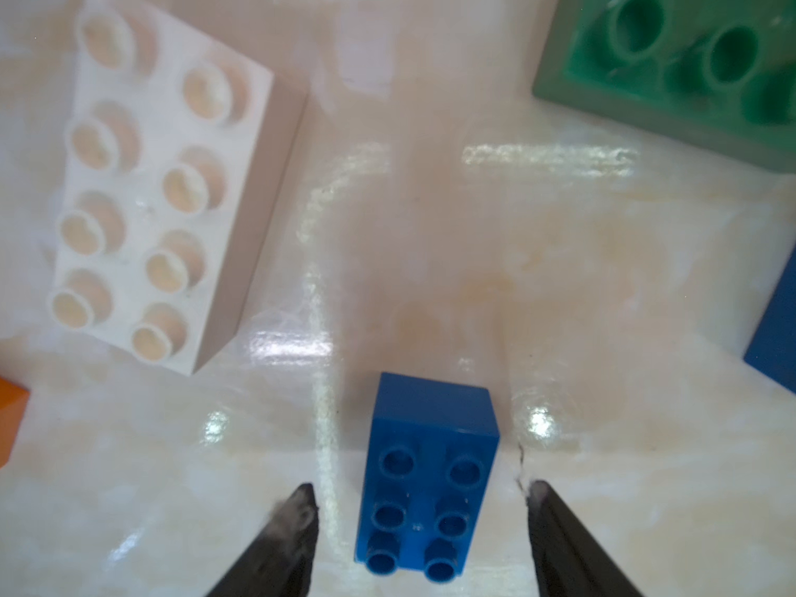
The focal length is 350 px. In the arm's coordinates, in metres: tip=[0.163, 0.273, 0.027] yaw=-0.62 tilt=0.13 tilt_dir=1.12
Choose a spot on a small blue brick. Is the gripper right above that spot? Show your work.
Small blue brick: at (427, 478)
Where the gripper would land: (417, 510)
Offset right in the picture ~ 0.003 m
Offset up in the picture ~ 0.017 m
Picture right, in the arm's axes = (cos(yaw), sin(yaw)) = (cos(-0.62), sin(-0.62)) = (0.814, -0.581)
Picture up, in the arm's axes = (-sin(yaw), cos(yaw)) = (0.581, 0.814)
Move = offset right * picture right + offset up * picture up = 0.003 * (0.814, -0.581) + 0.017 * (0.581, 0.814) = (0.012, 0.012) m
Goal = tip + move = (0.163, 0.273) + (0.012, 0.012) = (0.175, 0.285) m
Distance to move = sqrt(0.012**2 + 0.012**2) = 0.017 m
Lined up (within 0.02 m)? 0.017 < 0.02, so yes
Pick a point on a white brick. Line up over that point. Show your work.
White brick: at (159, 185)
Where the gripper would land: (417, 510)
Offset right in the picture ~ -0.048 m
Offset up in the picture ~ 0.078 m
Picture right, in the arm's axes = (cos(yaw), sin(yaw)) = (cos(-0.62), sin(-0.62)) = (0.814, -0.581)
Picture up, in the arm's axes = (-sin(yaw), cos(yaw)) = (0.581, 0.814)
Move = offset right * picture right + offset up * picture up = -0.048 * (0.814, -0.581) + 0.078 * (0.581, 0.814) = (0.006, 0.091) m
Goal = tip + move = (0.163, 0.273) + (0.006, 0.091) = (0.169, 0.364) m
Distance to move = sqrt(0.006**2 + 0.091**2) = 0.091 m
Lined up before the move (within 0.02 m)? 0.091 >= 0.02, so no
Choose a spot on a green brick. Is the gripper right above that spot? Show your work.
Green brick: at (763, 76)
Where the gripper would land: (417, 510)
Offset right in the picture ~ 0.061 m
Offset up in the picture ~ 0.095 m
Picture right, in the arm's axes = (cos(yaw), sin(yaw)) = (cos(-0.62), sin(-0.62)) = (0.814, -0.581)
Picture up, in the arm's axes = (-sin(yaw), cos(yaw)) = (0.581, 0.814)
Move = offset right * picture right + offset up * picture up = 0.061 * (0.814, -0.581) + 0.095 * (0.581, 0.814) = (0.105, 0.042) m
Goal = tip + move = (0.163, 0.273) + (0.105, 0.042) = (0.268, 0.315) m
Distance to move = sqrt(0.105**2 + 0.042**2) = 0.113 m
Lined up (within 0.02 m)? 0.113 >= 0.02, so no
